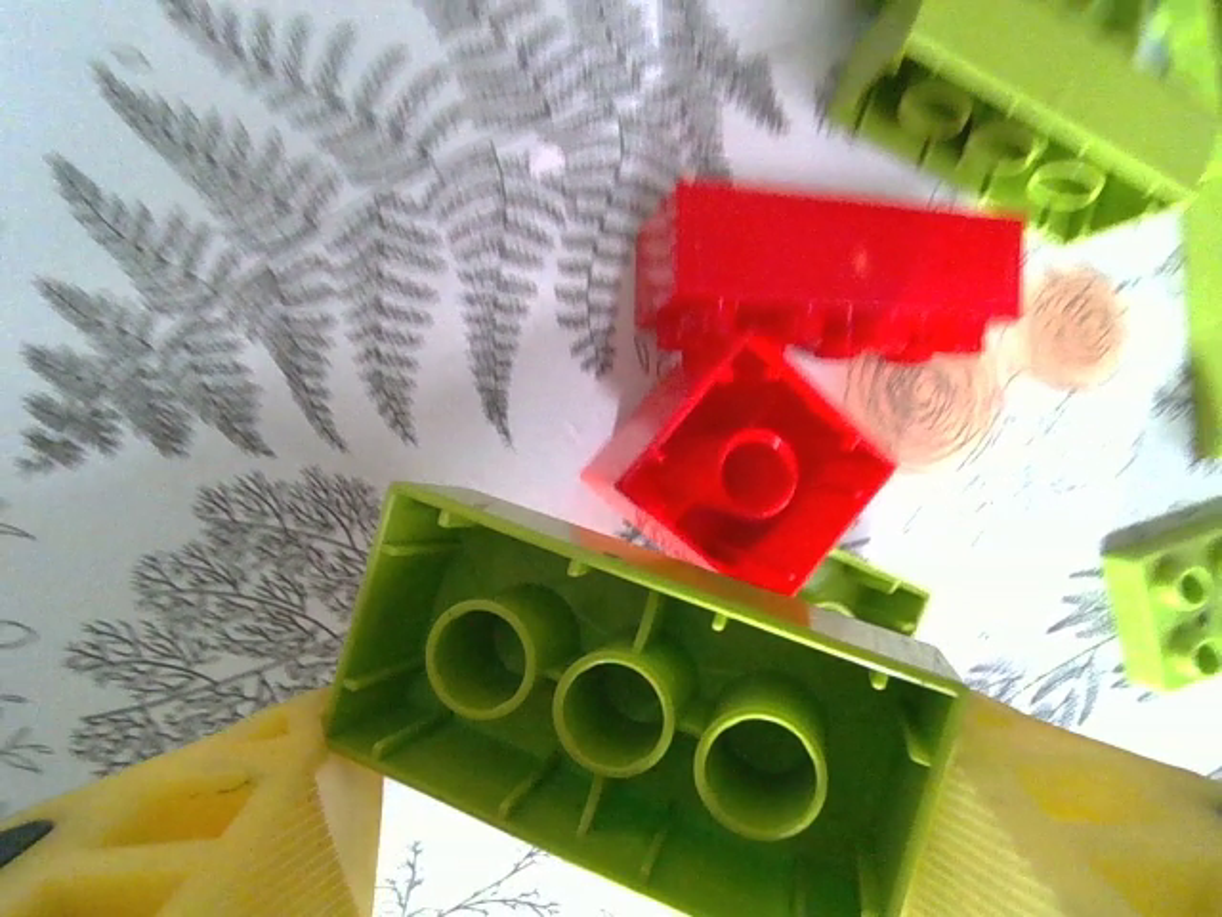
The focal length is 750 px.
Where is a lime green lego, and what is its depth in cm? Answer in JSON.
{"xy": [621, 705], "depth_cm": 9.8}
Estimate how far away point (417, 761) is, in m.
0.089
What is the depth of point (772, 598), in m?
0.087
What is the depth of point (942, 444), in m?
0.161
